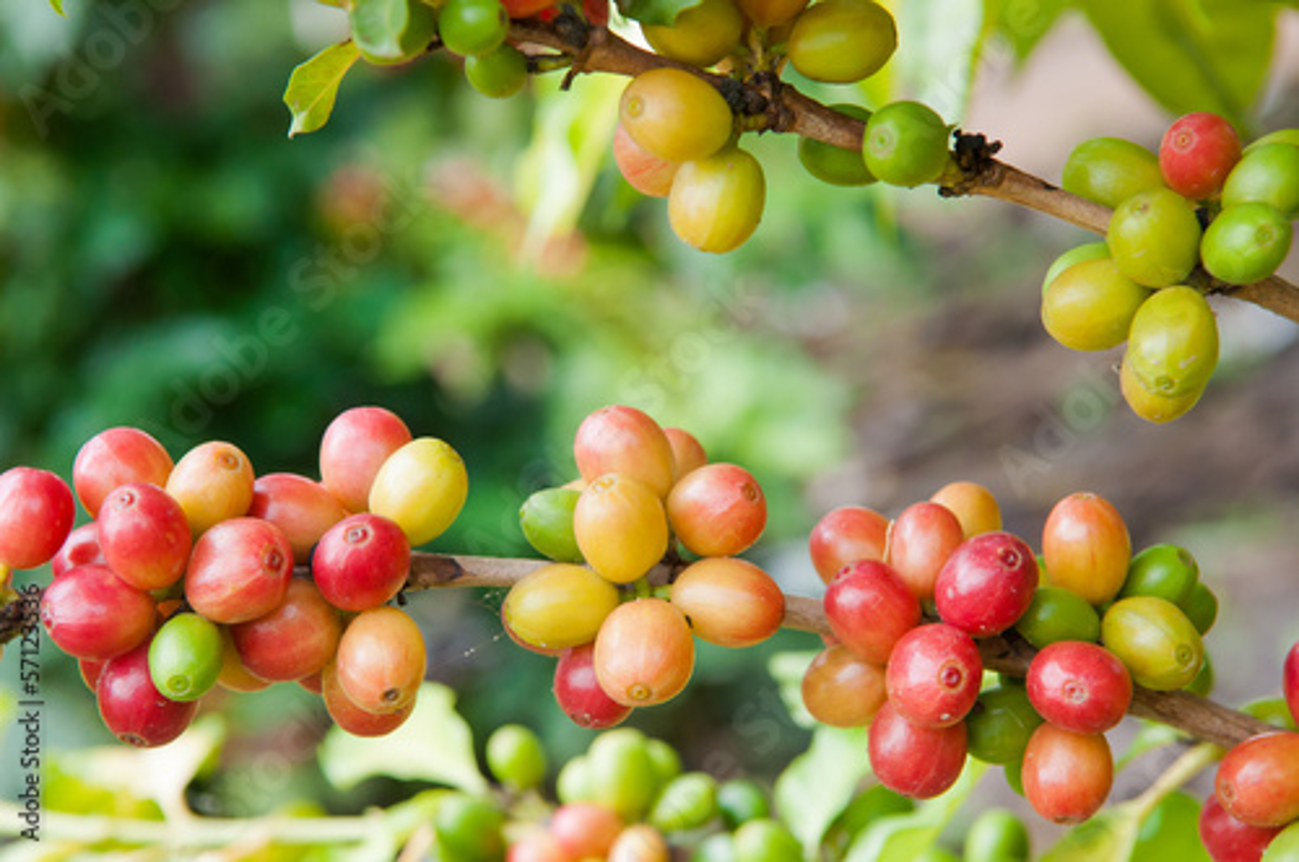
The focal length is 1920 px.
Measured from the camera, point [908, 551] is 0.26 meters away.
From the coffee cherry located at [97, 614] to point [354, 671] it is 0.03 meters.
Out of the cluster of coffee cherries located at [1001, 593] and point [1183, 32], the one further from the camera is point [1183, 32].
distance from point [533, 42] to the cluster of coffee cherries located at [1001, 593] is roughly 0.09 meters
Looking through the camera, point [354, 671] is about 0.24 meters away.
